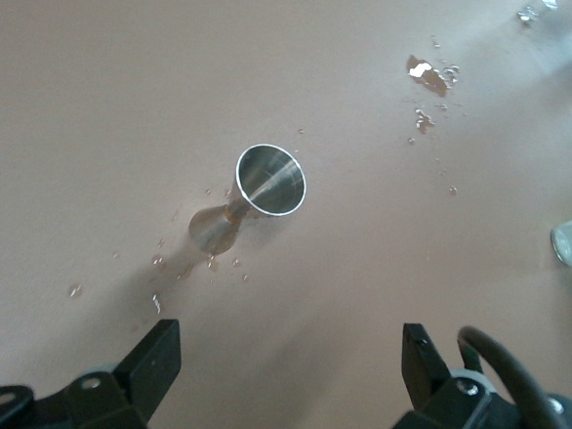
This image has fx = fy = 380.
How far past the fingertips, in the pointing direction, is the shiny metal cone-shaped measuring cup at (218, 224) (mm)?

167 mm

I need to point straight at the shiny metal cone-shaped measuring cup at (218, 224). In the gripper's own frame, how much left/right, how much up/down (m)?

Left 0.074 m and up 0.026 m

